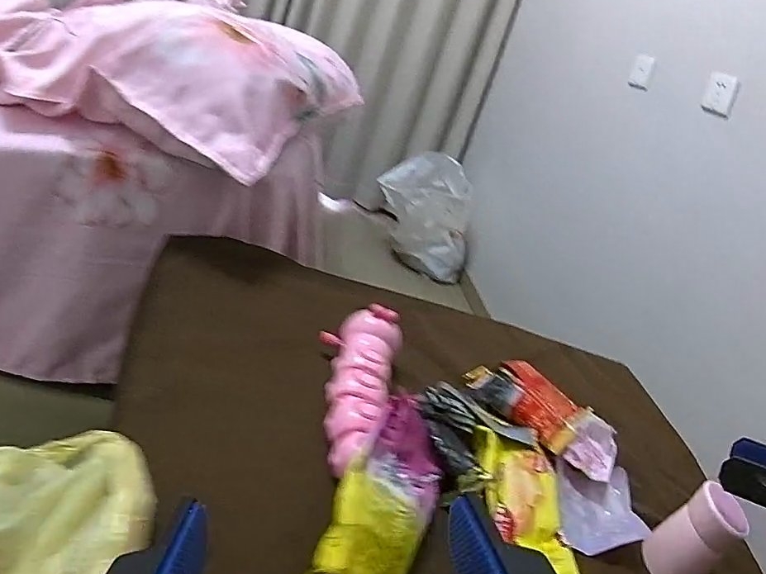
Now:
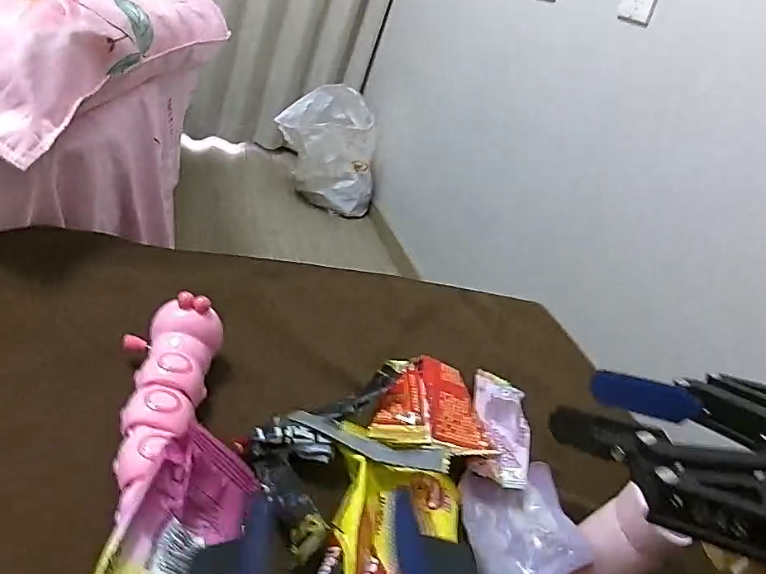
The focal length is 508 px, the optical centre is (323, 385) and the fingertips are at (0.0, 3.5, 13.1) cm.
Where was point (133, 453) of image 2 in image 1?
[349, 413]
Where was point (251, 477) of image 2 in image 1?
[430, 442]
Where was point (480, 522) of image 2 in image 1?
[566, 492]
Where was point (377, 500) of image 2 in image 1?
[498, 463]
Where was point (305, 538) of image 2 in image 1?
[474, 482]
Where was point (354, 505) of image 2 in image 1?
[487, 465]
